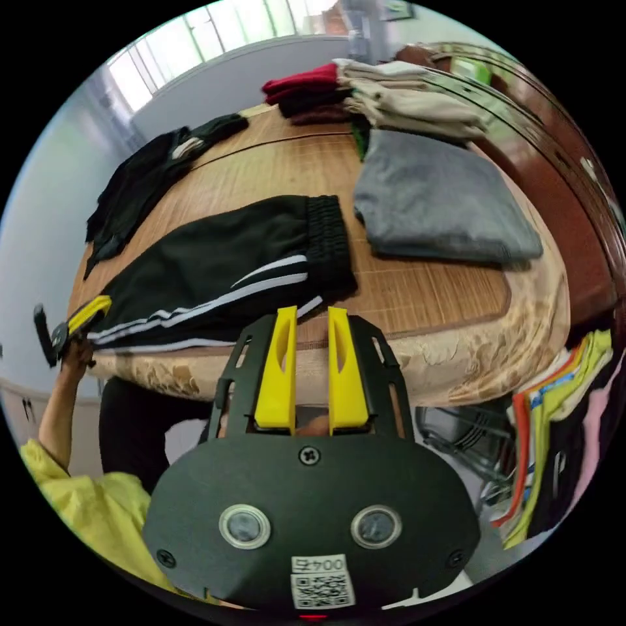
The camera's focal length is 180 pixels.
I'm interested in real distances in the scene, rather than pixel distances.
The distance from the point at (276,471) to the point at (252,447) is 1 centimetre.
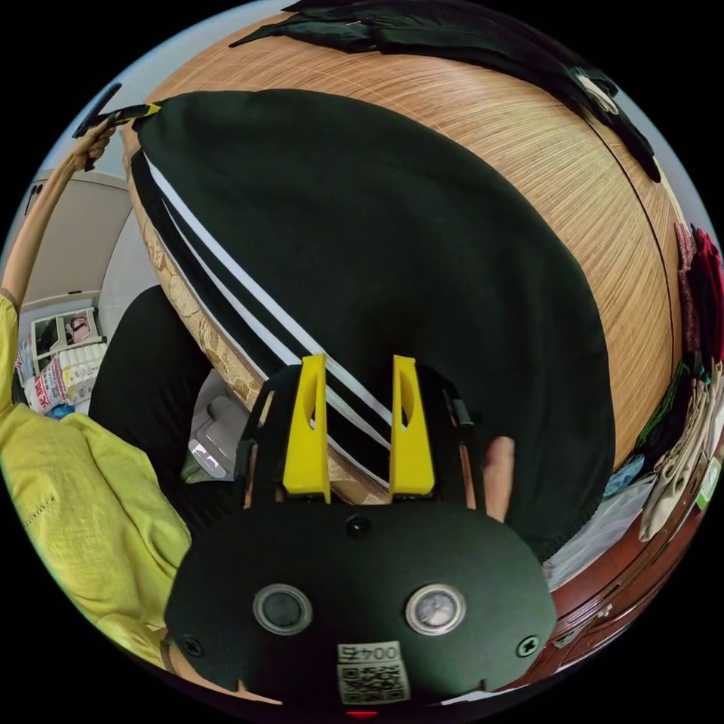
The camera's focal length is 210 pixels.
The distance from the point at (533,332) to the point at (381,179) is 20 centimetres.
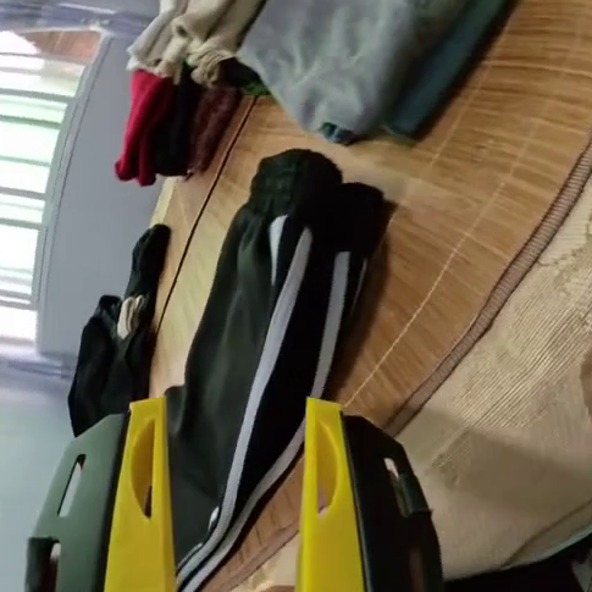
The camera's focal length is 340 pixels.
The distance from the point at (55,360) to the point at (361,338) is 317 centimetres.
